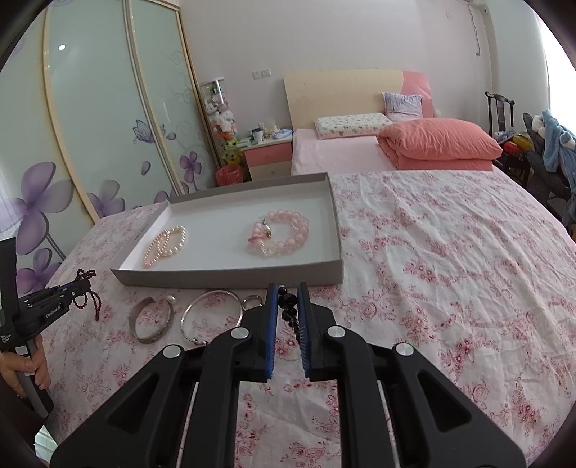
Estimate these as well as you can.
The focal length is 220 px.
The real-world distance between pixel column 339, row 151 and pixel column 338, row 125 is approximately 0.40 meters.
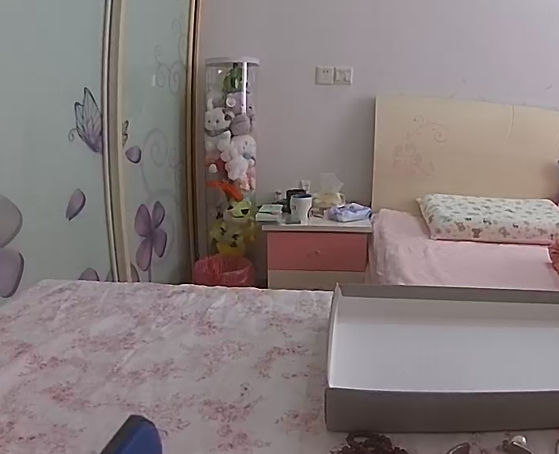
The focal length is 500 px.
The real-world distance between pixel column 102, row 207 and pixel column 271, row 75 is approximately 1.14 meters.
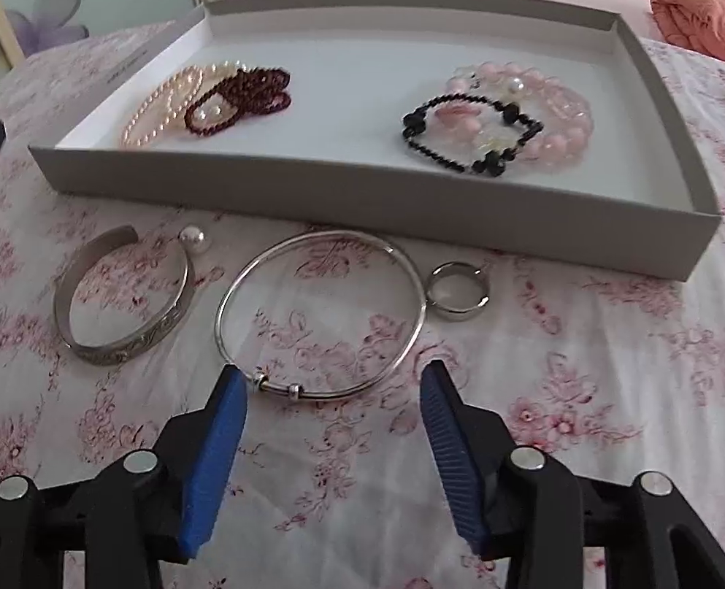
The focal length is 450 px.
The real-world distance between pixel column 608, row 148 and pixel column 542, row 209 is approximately 0.09 meters.
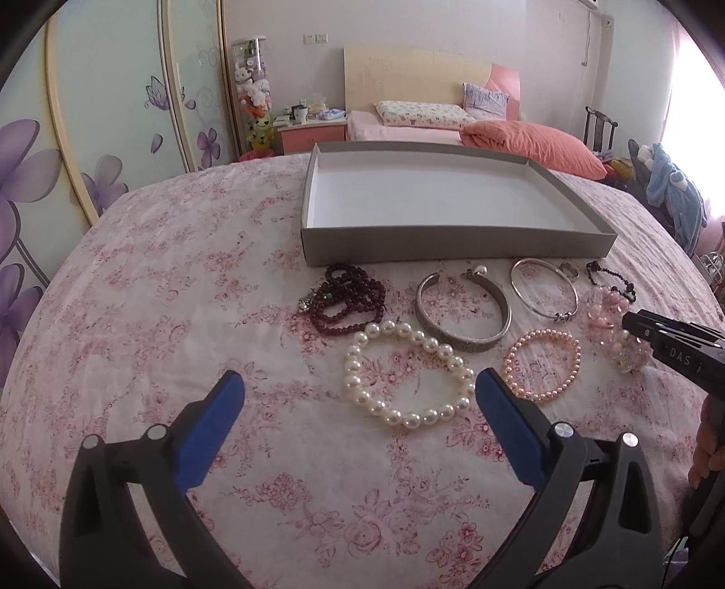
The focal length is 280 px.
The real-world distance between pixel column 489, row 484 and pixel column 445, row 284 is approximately 0.14 meters.
